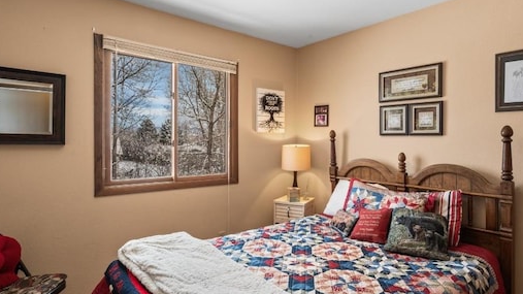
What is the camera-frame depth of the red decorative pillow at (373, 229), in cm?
237.3
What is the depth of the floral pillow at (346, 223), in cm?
261.3
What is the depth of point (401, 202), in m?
2.471
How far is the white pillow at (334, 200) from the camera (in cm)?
315.5
